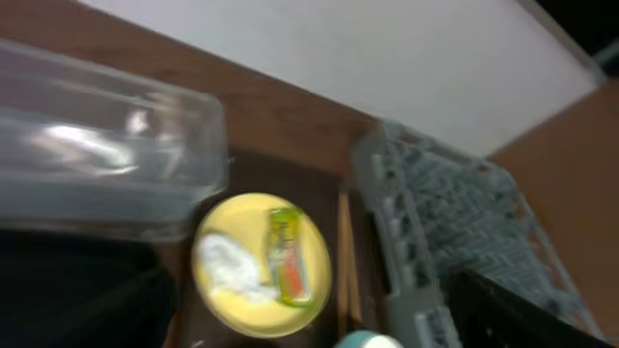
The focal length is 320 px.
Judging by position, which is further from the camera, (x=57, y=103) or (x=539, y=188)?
(x=539, y=188)

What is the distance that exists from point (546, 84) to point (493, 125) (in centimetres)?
16.0

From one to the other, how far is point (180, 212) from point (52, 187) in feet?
0.399

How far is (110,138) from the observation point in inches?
14.32

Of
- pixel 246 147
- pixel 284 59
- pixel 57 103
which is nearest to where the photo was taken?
pixel 57 103

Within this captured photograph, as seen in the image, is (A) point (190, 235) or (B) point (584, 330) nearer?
(A) point (190, 235)

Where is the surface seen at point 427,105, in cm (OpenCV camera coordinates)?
(29.3, -17.4, 79.6)

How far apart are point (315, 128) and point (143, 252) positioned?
0.413 m

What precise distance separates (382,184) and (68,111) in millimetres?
457

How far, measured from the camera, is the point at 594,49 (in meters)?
0.733

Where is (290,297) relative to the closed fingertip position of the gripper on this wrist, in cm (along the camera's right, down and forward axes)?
(-2.6, 12.4, 30.8)

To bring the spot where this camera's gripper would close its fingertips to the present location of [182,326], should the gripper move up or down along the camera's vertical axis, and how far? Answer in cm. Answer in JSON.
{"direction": "down", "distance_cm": 12.5}

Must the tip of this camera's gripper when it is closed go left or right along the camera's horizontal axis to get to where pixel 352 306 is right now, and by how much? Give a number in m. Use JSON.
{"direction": "right", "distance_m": 0.061}

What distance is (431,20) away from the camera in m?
0.597

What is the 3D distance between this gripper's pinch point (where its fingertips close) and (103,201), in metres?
0.268

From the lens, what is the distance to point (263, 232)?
1.439 feet

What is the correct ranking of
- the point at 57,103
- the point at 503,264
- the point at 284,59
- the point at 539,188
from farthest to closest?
the point at 539,188, the point at 503,264, the point at 284,59, the point at 57,103

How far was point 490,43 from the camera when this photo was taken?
66.8cm

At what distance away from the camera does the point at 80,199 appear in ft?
0.897

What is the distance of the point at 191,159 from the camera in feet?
1.265

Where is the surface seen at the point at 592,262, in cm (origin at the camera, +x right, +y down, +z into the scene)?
(68.6, 21.5, 76.0)

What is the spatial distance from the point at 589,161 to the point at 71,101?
1.083 m

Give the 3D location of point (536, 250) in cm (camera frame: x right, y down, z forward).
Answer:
(54.5, 18.6, 75.4)

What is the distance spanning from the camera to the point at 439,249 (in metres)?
0.611

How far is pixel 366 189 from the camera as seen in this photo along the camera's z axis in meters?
0.589

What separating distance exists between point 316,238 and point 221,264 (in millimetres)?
154

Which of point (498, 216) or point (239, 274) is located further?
point (498, 216)
